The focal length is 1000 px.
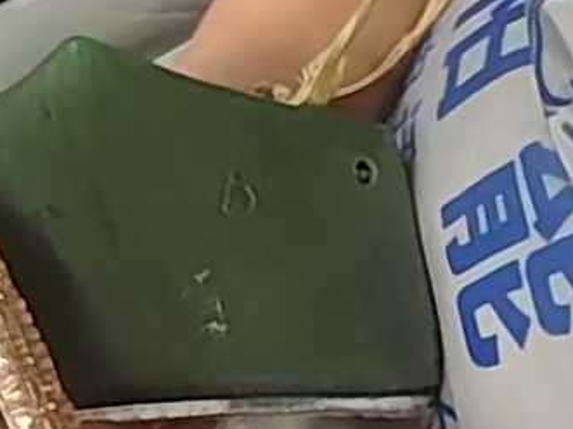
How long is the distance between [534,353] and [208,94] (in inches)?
3.92

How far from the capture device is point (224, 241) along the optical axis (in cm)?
23.5

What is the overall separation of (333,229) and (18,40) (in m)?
0.275

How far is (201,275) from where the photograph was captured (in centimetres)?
22.8

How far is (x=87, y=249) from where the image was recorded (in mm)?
219

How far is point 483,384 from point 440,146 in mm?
66

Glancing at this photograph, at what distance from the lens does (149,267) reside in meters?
0.224

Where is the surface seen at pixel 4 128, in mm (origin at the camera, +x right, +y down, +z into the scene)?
(-65, -20, 226)

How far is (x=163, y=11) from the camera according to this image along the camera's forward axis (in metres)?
0.460

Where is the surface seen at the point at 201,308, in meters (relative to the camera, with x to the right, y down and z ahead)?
(-0.019, 0.021, 0.225)

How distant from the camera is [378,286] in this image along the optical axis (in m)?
0.257

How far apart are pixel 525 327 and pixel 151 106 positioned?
10.2cm

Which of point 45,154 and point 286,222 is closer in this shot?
point 45,154

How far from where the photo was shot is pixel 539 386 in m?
0.233

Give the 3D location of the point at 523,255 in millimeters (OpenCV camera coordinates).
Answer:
(54, 10, 237)

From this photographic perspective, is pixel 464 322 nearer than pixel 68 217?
No

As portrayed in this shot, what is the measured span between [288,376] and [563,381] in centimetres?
6.1

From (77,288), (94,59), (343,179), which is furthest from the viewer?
(343,179)

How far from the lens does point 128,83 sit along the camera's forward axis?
0.239m

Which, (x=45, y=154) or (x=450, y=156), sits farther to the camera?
(x=450, y=156)

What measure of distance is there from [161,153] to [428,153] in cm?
8.1

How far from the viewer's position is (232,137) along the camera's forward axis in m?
0.249

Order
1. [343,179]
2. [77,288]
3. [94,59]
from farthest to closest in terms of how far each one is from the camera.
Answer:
[343,179] > [94,59] > [77,288]
